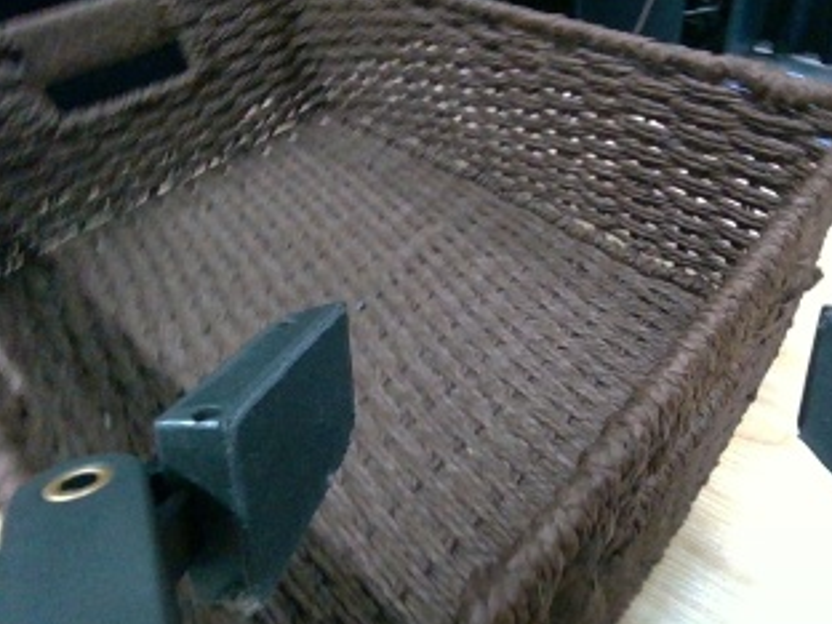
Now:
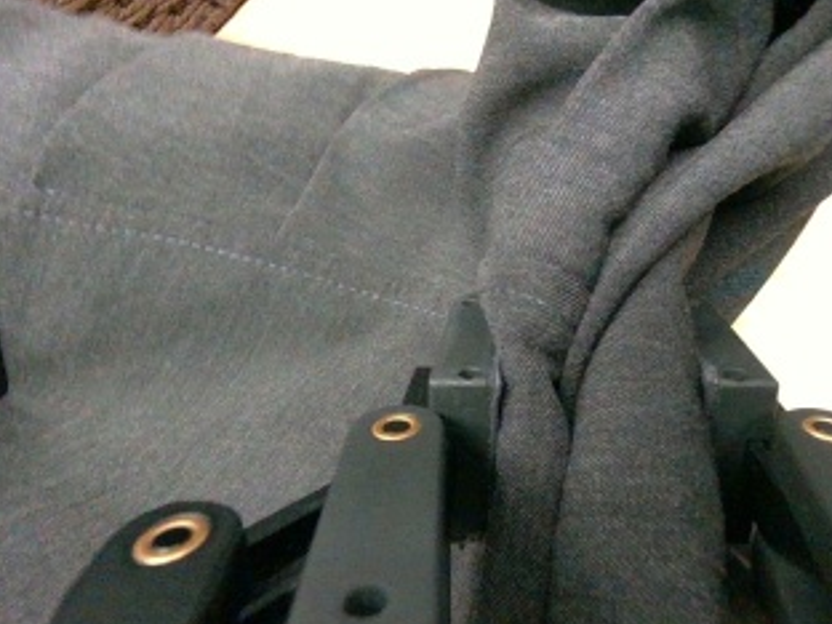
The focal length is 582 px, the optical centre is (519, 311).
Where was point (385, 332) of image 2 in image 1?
out of view
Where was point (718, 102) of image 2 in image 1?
out of view
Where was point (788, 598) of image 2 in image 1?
on the gripper
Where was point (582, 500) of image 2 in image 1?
out of view
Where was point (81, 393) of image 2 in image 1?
out of view
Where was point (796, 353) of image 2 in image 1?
out of view
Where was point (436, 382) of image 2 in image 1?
moved
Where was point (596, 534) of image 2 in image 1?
out of view
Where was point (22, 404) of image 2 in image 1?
out of view
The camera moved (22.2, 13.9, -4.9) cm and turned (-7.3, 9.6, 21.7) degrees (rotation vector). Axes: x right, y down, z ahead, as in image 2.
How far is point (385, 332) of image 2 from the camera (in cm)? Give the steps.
Same point in image 1: out of view, so can't triangulate
Depth by eye ~ 11.4 cm
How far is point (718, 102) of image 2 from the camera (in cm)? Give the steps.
Same point in image 1: out of view, so can't triangulate
Depth by eye ~ 8.8 cm
